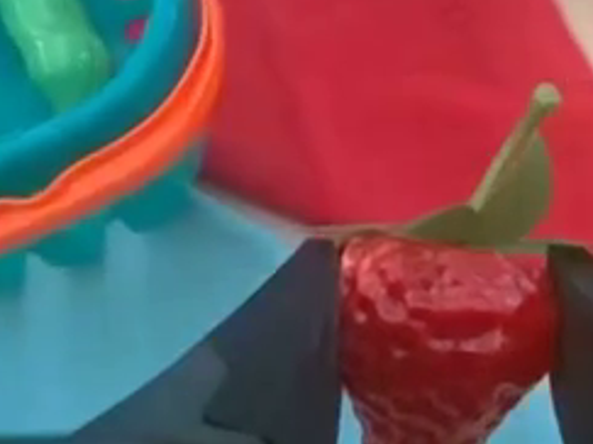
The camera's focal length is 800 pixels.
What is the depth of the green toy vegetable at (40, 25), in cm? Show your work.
Real size: about 2.8 cm
Endpoints: (12, 42), (79, 3)
Apparent size = sqrt((79 - 12)^2 + (42 - 3)^2) = 78 px
Depth = focal length * real size / apparent size = 800 * 2.8 / 78 = 28.7 cm
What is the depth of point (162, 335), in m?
0.256
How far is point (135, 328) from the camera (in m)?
0.257
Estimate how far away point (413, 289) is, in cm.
9.7
